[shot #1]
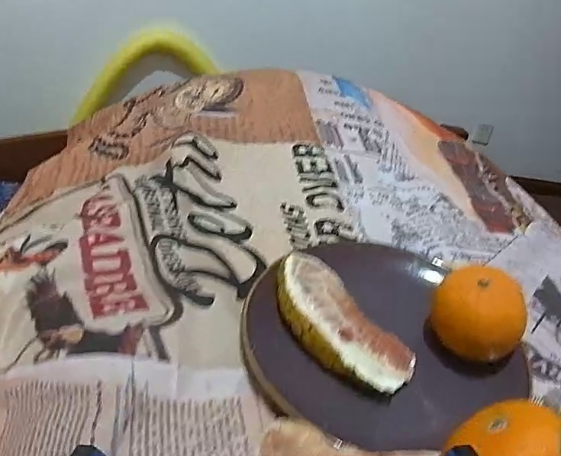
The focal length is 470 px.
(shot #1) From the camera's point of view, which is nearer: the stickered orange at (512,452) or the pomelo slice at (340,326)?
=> stickered orange
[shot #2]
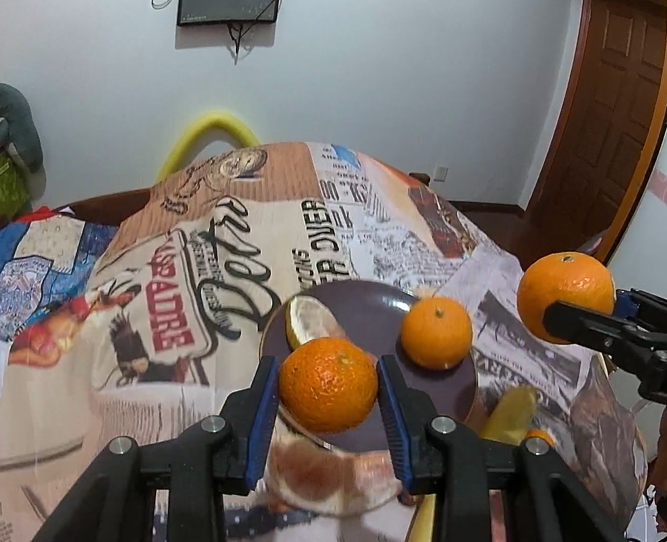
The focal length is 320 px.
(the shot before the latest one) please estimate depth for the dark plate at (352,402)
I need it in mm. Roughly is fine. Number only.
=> 253
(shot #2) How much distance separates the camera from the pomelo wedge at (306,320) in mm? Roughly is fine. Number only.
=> 276
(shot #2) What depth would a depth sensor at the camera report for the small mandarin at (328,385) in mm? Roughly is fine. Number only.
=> 100
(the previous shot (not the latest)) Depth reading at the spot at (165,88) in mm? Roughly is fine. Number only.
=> 712
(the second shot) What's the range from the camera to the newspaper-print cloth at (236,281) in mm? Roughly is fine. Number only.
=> 355
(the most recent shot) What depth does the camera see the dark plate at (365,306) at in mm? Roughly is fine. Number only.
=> 325
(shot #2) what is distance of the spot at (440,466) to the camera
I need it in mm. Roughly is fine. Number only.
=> 64
